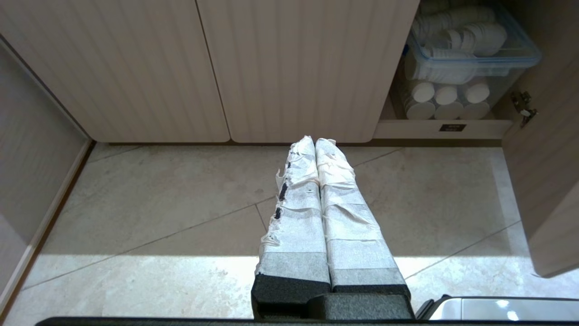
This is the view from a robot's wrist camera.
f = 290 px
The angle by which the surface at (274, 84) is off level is 88 deg.
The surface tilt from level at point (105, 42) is 89 deg.
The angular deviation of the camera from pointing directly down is 36 deg.
